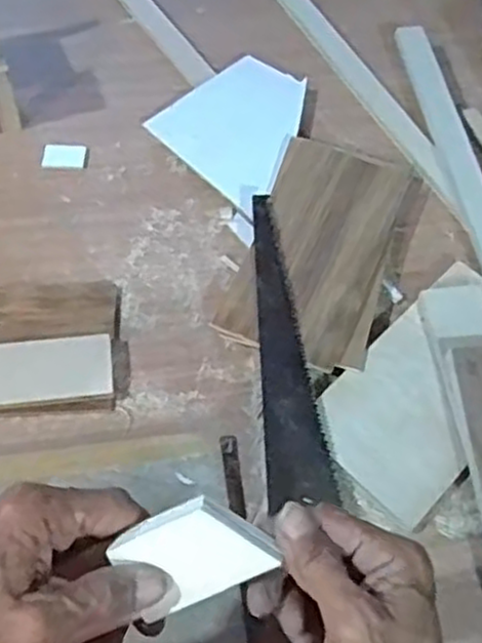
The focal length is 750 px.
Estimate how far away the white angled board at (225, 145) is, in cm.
76.8
